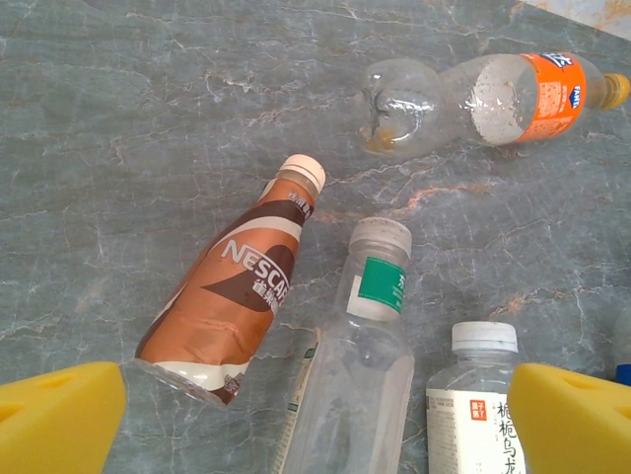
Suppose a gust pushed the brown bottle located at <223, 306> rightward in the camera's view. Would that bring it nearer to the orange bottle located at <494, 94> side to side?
Yes
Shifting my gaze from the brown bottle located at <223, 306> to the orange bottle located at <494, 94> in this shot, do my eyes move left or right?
Right
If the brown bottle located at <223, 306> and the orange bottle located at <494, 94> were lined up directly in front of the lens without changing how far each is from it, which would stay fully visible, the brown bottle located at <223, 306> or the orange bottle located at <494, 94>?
The brown bottle
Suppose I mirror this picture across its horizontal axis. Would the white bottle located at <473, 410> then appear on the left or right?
Right
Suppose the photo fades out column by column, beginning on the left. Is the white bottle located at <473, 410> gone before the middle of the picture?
No
